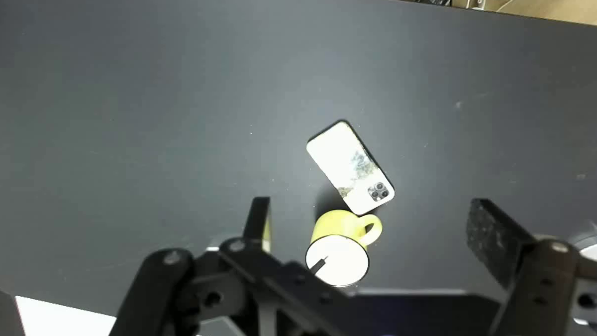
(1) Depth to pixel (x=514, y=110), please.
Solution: 0.499 m
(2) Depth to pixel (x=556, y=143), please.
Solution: 0.509 m
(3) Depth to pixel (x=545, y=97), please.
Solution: 0.487 m
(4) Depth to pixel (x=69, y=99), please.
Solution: 0.597 m
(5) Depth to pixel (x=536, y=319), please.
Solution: 0.076 m
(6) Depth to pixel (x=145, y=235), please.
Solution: 0.696 m
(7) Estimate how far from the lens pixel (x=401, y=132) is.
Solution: 0.536 m
